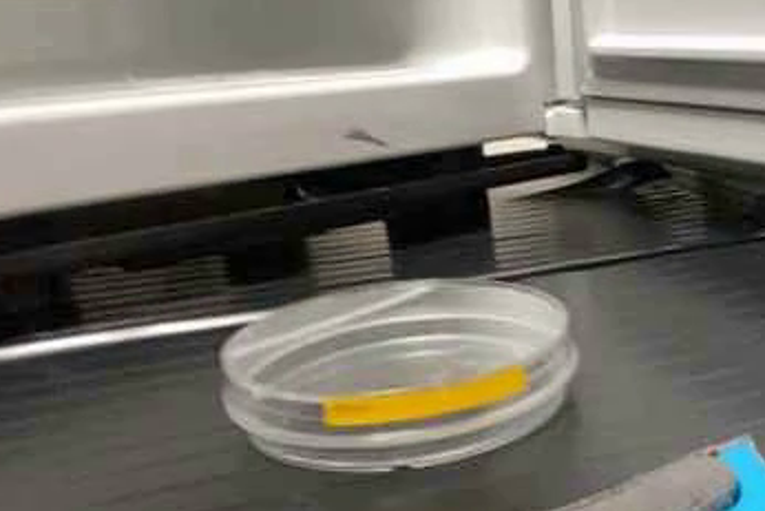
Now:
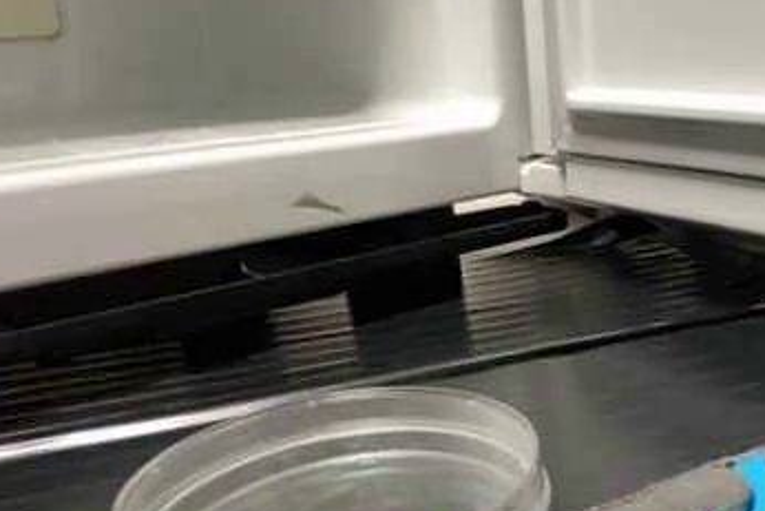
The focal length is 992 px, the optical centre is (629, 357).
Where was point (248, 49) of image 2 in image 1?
[292, 6]
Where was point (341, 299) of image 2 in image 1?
[379, 227]
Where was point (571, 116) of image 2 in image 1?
[593, 61]
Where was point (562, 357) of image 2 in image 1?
[582, 272]
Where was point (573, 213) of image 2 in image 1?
[593, 159]
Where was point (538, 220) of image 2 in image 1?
[560, 160]
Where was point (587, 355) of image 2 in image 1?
[604, 270]
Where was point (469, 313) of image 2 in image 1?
[496, 239]
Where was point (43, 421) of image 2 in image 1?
[128, 317]
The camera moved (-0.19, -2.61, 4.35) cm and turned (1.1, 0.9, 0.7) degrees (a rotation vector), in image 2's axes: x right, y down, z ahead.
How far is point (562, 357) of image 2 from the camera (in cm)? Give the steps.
Match in image 1: (582, 272)
Lens distortion: small
Without the rotation = (582, 272) rotated by (-1.1, -0.9, -0.7) degrees = (566, 292)
Parallax in y = 292 − 357 = -65 px
Pixels from centre = 292 − 357 = -65 px
Depth = (focal length × move down − pixels from centre × move ahead) / parallax = (992 × (-2.61) − (-65) × 4.35) / (-65) = (-2589.12 − (-282.75)) / (-65) = -2306.37 / (-65) = 35.5 cm
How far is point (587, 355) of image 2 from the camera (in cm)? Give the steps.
Match in image 1: (604, 270)
Lens distortion: small
Without the rotation = (604, 270) rotated by (-1.1, -0.9, -0.7) degrees = (588, 290)
Parallax in y = 290 − 355 = -65 px
Pixels from centre = 290 − 357 = -67 px
Depth = (focal length × move down − pixels from centre × move ahead) / parallax = (992 × (-2.61) − (-67) × 4.35) / (-65) = (-2589.12 − (-291.45)) / (-65) = -2297.67 / (-65) = 35.3 cm
